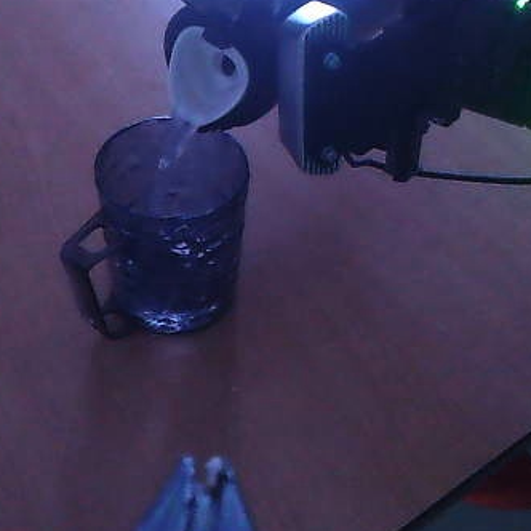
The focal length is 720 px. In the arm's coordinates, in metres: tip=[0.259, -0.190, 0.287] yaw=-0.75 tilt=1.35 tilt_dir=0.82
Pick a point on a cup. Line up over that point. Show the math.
Cup: at (159, 256)
Spot straight below the gripper: below the image
Error right in the image ~ -0.049 m
Error up in the image ~ 0.203 m
Image right, in the arm's axes = (cos(yaw), sin(yaw)) = (cos(-0.75), sin(-0.75)) = (0.732, -0.682)
Image up, in the arm's axes = (-sin(yaw), cos(yaw)) = (0.682, 0.732)
Move = error right * image right + error up * image up = -0.049 * (0.732, -0.682) + 0.203 * (0.682, 0.732) = (0.103, 0.182) m
New position = tip + move = (0.259, -0.190) + (0.103, 0.182) = (0.362, -0.008) m
Distance to move = sqrt(0.103**2 + 0.182**2) = 0.209 m
Lined up before the move (within 0.02 m)? 0.209 >= 0.02, so no
